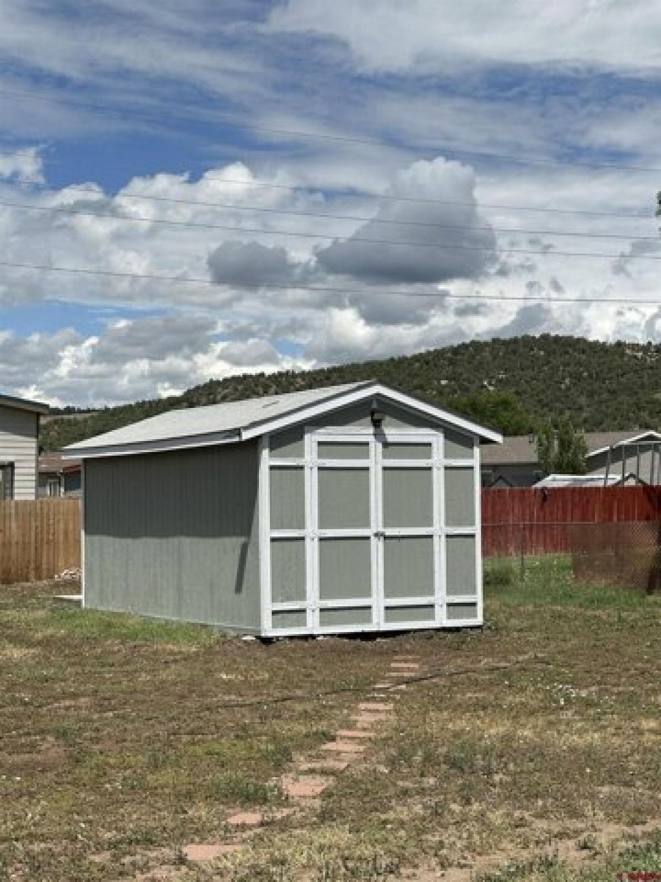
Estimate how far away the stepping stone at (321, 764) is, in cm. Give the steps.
Endpoints: (299, 765), (348, 764)
Actual size ≈ 33.8 cm
Apparent size = √((348 - 299)² + (765 - 764)²) = 49 px
Focal length ≈ 1420 px
Distance from the camera = focal length × actual size / apparent size = 1420 × 33.8 / 49 = 979.5 cm
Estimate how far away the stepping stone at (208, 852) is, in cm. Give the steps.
Endpoints: (182, 850), (241, 849)
Actual size ≈ 30.7 cm
Apparent size = √((241 - 182)² + (850 - 849)²) = 59 px
Distance from the camera = focal length × actual size / apparent size = 1420 × 30.7 / 59 = 738.9 cm
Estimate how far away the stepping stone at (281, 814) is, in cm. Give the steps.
Endpoints: (263, 819), (295, 810)
Actual size ≈ 19.4 cm
Apparent size = √((295 - 263)² + (819 - 810)²) = 33 px
Distance from the camera = focal length × actual size / apparent size = 1420 × 19.4 / 33 = 834.8 cm
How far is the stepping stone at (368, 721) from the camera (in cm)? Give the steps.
Endpoints: (353, 721), (386, 718)
Actual size ≈ 26.8 cm
Apparent size = √((386 - 353)² + (721 - 718)²) = 33 px
Distance from the camera = focal length × actual size / apparent size = 1420 × 26.8 / 33 = 1153.2 cm
